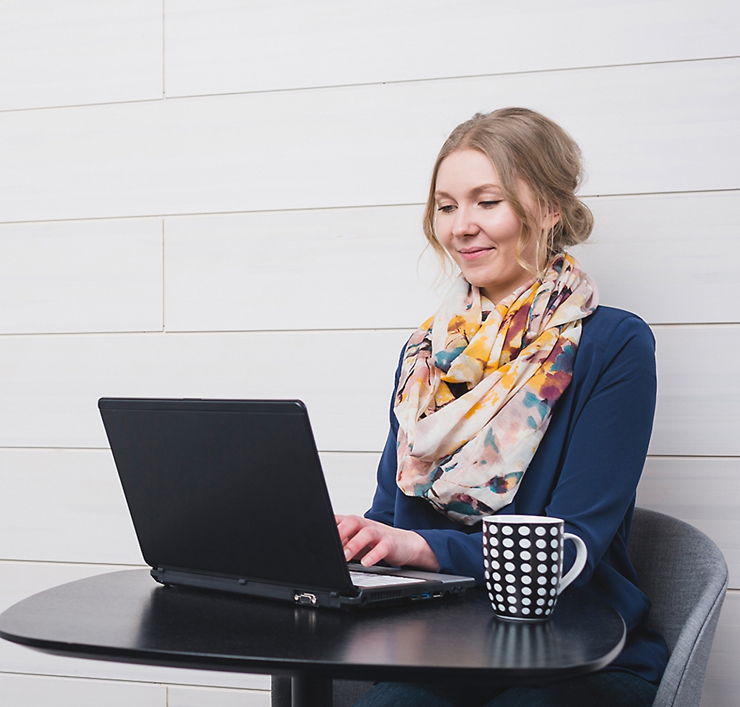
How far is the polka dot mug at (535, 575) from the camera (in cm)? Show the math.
Endpoints: (534, 515), (534, 621)
Physical size ≈ 11.4 cm
Apparent size = 621 − 515 = 106 px
Focal length ≈ 810 px
Depth = focal length × physical size ÷ apparent size = 810 × 11.4 ÷ 106 = 87.1 cm
